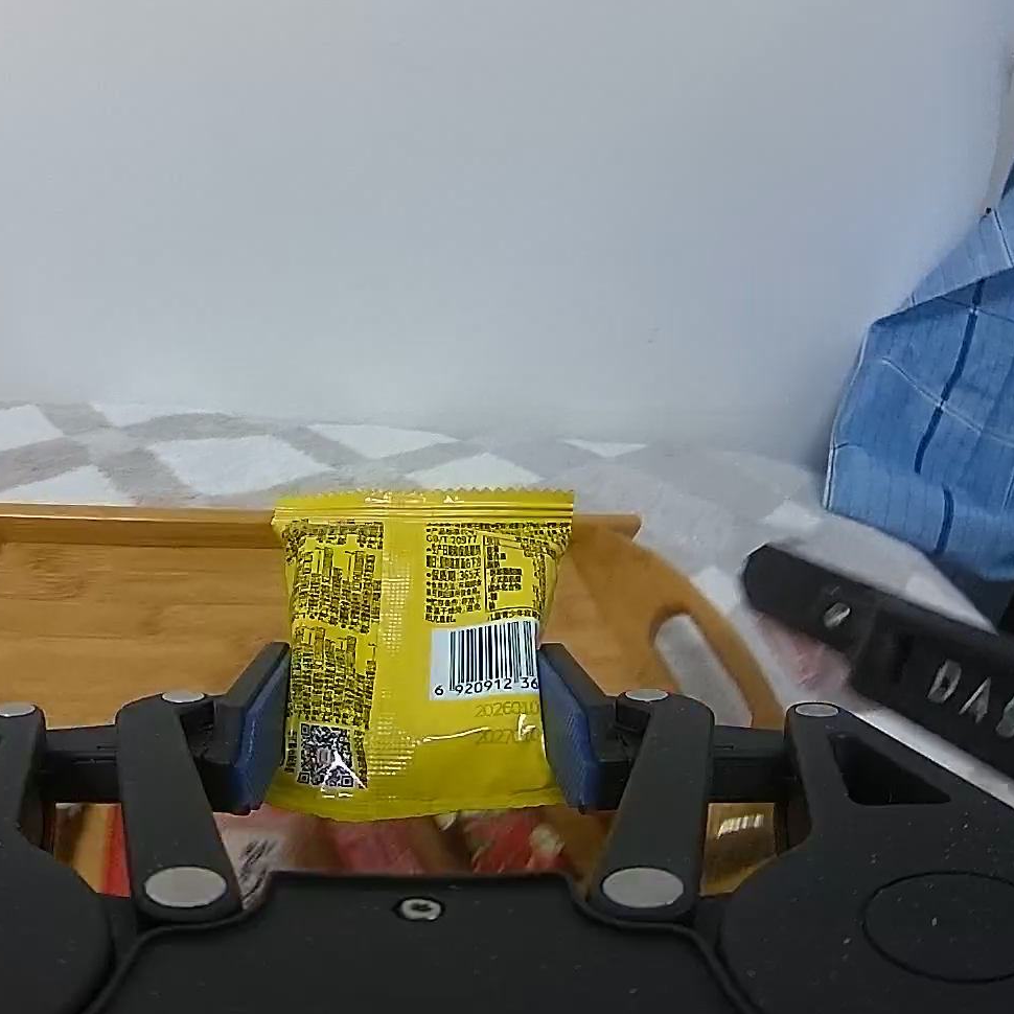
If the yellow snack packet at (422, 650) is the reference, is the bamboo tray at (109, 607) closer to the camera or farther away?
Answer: farther
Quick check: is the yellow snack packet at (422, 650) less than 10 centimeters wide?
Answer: yes
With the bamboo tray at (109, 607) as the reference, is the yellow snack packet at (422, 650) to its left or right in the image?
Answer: right
